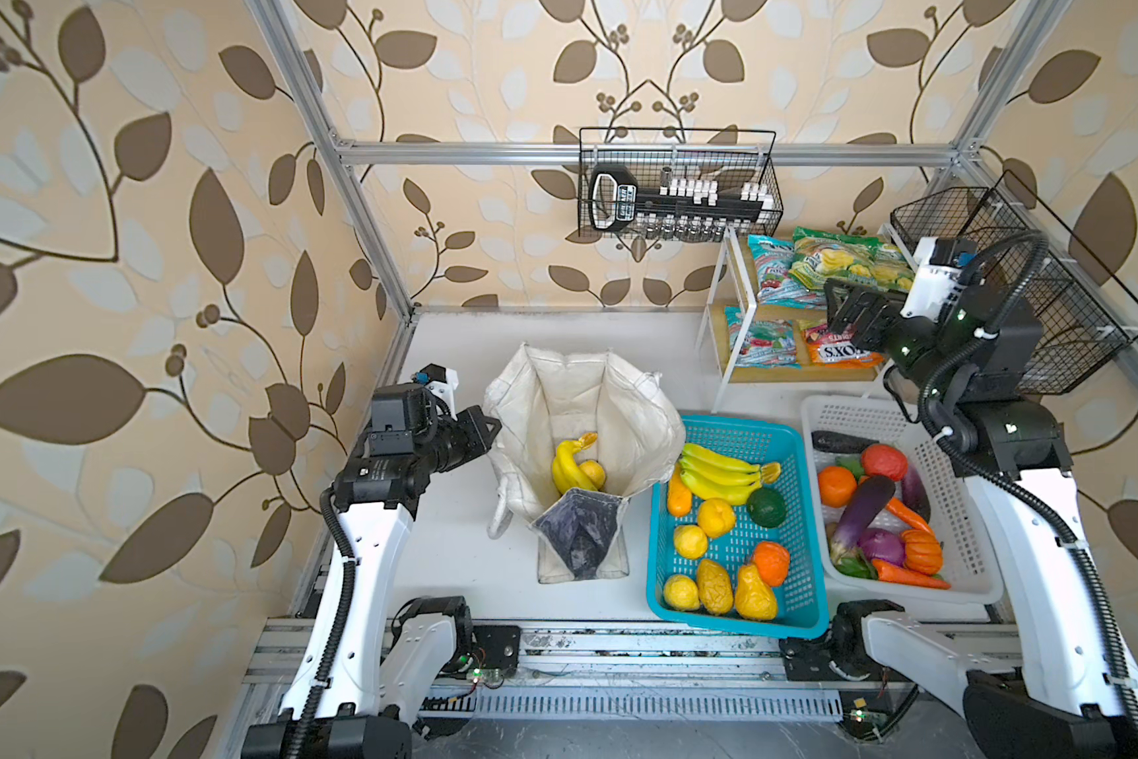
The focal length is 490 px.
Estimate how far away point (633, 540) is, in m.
0.868
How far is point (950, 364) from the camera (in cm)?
46.1
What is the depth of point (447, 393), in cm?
69.3
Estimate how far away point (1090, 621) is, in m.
0.377
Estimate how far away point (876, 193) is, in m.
1.012
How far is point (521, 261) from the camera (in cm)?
115.2
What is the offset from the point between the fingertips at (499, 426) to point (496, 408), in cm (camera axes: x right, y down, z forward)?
-0.7, -2.7, 1.2
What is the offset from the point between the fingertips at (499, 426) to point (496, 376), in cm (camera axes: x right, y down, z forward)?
-0.4, -7.9, 0.0
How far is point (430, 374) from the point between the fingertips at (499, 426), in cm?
14.2
